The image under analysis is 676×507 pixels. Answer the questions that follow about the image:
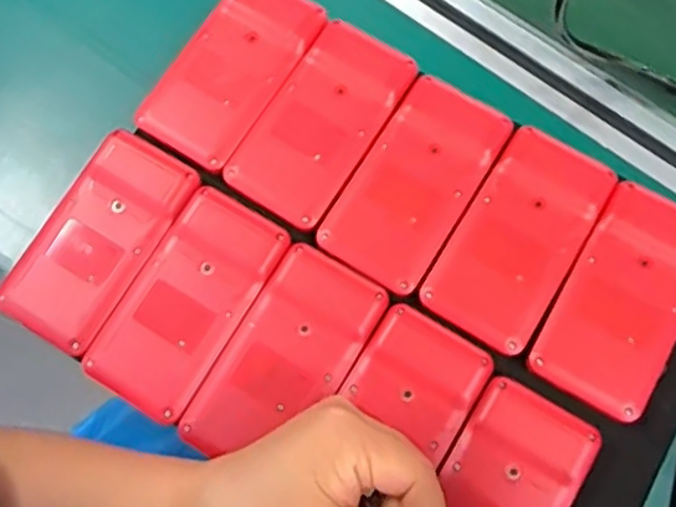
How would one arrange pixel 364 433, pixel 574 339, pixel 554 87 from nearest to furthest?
pixel 364 433
pixel 574 339
pixel 554 87

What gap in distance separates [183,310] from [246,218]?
0.061 metres

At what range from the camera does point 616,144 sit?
458 millimetres

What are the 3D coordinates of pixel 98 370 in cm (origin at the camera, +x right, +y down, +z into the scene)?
(-12.7, 6.2, 37.5)

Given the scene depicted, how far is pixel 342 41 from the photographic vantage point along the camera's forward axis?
0.418 m

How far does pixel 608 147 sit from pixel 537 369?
171 millimetres

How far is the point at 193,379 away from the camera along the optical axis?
37.4cm

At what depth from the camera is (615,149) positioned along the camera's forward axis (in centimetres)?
45.6

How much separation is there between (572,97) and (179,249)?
0.272 metres

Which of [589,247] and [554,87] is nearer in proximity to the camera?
[589,247]

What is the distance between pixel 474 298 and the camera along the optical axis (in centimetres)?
37.7

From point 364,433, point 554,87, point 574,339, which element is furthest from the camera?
point 554,87

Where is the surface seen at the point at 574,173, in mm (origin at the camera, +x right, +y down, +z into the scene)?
(130, -44, 389)

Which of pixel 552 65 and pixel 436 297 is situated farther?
pixel 552 65

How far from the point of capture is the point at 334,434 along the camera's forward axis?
0.282 metres

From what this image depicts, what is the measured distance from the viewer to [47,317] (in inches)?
14.98

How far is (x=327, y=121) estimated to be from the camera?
406mm

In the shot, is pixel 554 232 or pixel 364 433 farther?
pixel 554 232

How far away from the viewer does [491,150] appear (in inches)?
15.64

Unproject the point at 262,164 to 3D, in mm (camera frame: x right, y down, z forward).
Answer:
(-42, -50, 401)

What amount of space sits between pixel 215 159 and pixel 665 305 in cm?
25.6

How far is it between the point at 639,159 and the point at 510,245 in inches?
5.43

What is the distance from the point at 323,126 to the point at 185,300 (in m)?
0.125
